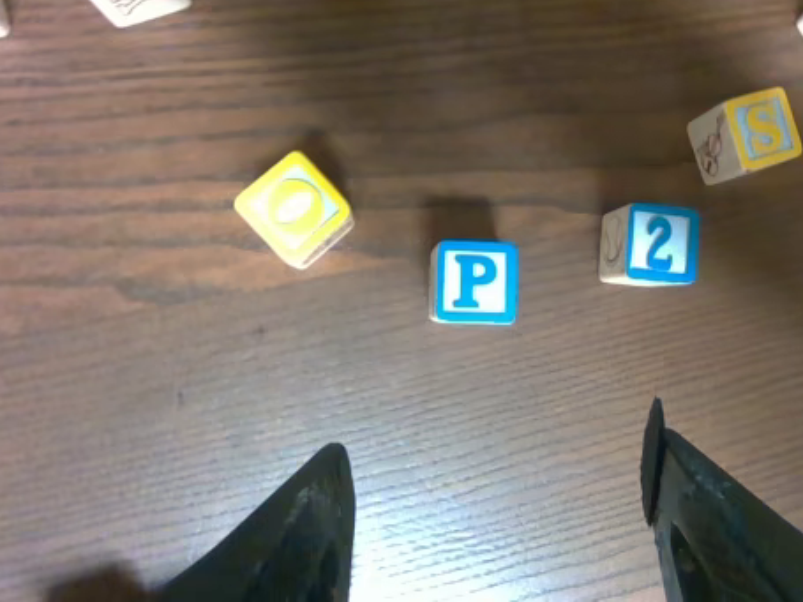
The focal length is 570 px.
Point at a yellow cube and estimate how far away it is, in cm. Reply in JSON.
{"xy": [293, 205], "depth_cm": 19.9}
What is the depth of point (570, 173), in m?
0.250
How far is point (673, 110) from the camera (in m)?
0.260
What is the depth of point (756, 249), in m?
0.264
